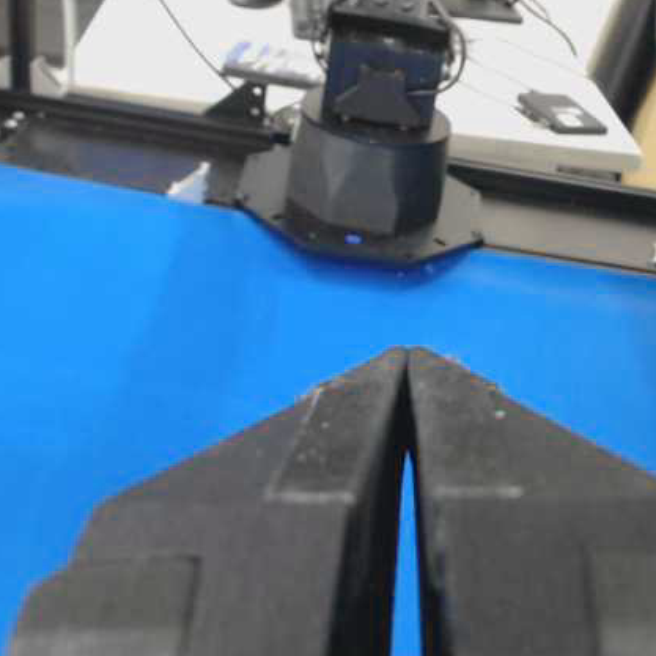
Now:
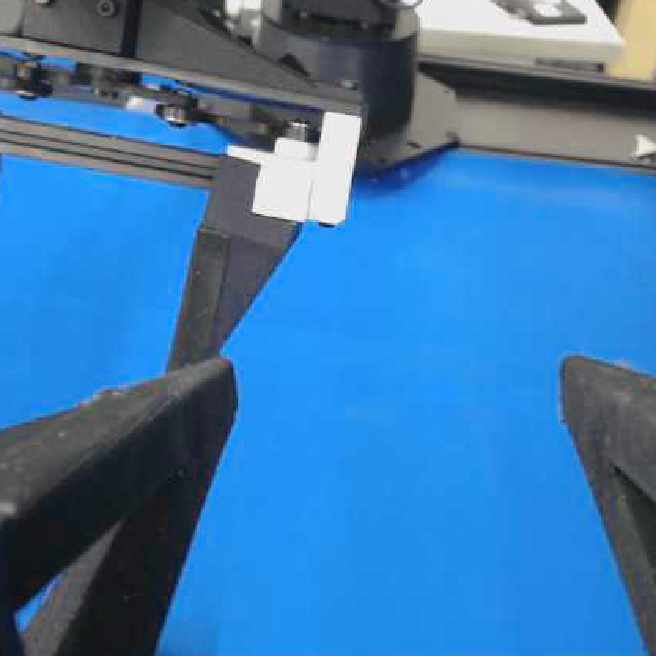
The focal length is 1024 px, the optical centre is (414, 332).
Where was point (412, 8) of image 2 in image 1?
[445, 113]
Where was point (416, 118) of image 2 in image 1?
[442, 217]
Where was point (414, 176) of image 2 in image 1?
[439, 272]
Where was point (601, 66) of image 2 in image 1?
[619, 175]
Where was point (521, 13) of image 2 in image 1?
[545, 122]
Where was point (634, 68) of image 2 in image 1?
[651, 178]
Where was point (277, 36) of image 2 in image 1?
[315, 136]
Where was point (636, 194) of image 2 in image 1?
[652, 299]
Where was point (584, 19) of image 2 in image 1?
[604, 130]
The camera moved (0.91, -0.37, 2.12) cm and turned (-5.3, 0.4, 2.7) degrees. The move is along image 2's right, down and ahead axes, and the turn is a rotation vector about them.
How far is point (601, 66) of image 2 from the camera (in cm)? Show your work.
Match in image 1: (619, 175)
Lens distortion: small
Without the rotation = (619, 175) rotated by (5.3, -0.4, -2.7) degrees = (605, 67)
Parallax in x = 605 - 601 = 4 px, too small to triangulate
Estimated depth ~ 113.1 cm
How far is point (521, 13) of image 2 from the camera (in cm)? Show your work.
Match in image 1: (545, 122)
Lens distortion: small
Without the rotation = (545, 122) rotated by (5.3, -0.4, -2.7) degrees = (528, 15)
Parallax in x = 528 - 521 = 7 px, too small to triangulate
Estimated depth ~ 110.5 cm
